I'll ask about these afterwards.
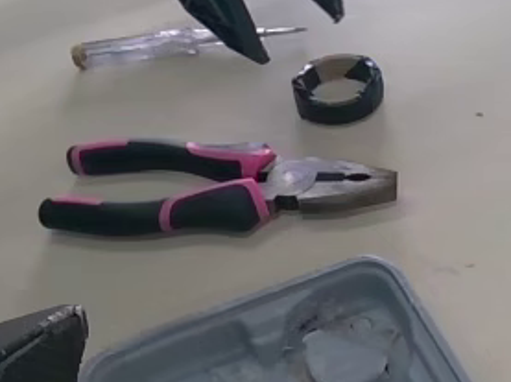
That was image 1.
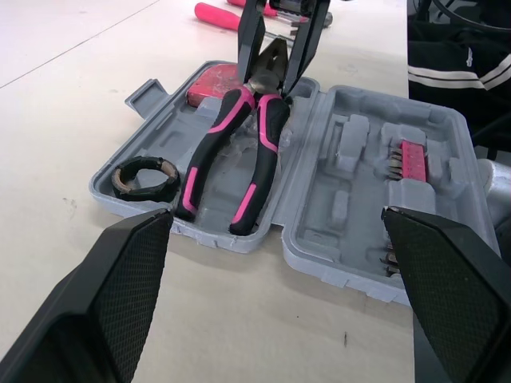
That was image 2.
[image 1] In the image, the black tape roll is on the right.
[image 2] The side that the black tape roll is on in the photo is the left.
